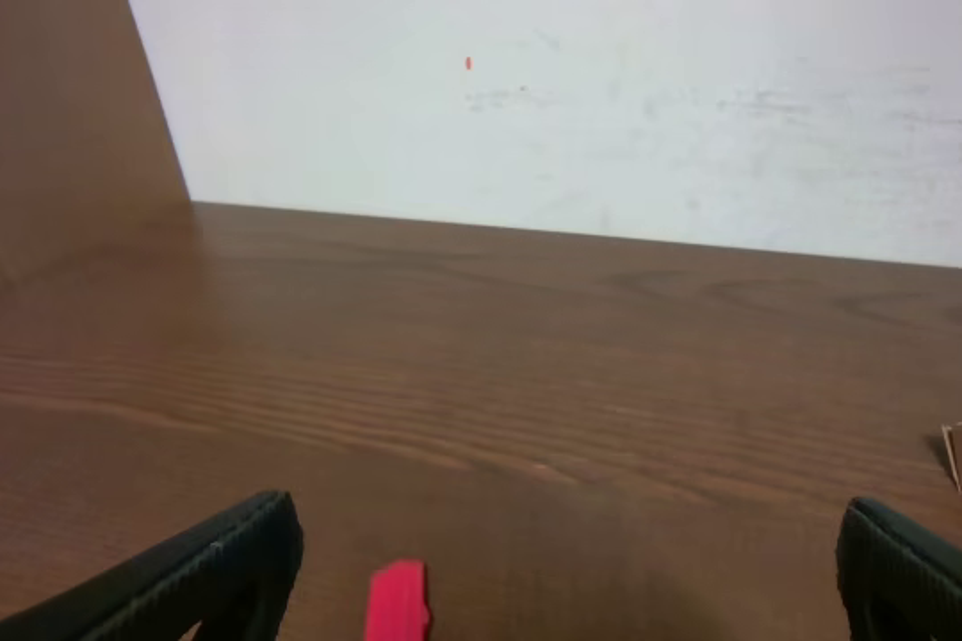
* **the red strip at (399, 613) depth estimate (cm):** 24.8
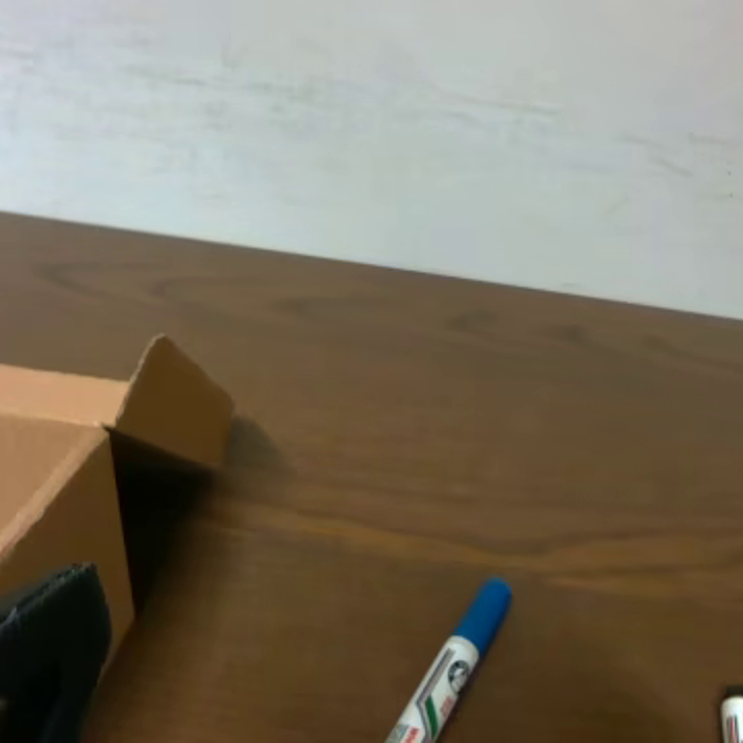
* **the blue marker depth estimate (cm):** 26.4
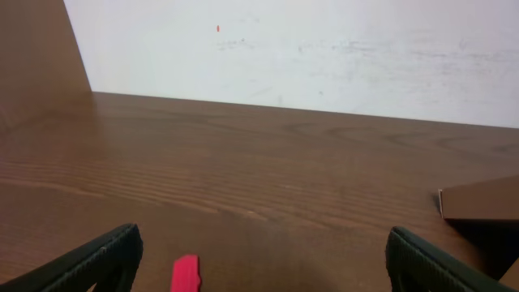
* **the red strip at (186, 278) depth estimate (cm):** 24.8
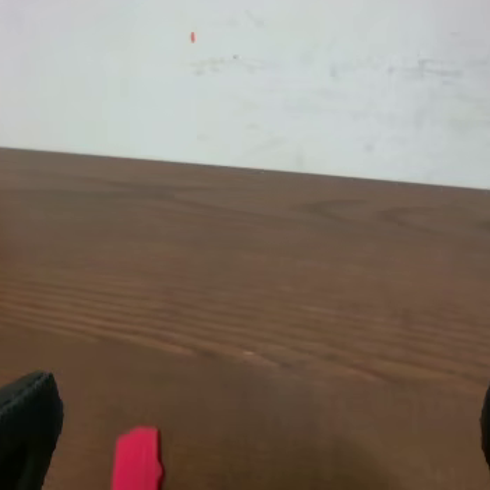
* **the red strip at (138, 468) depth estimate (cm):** 24.8
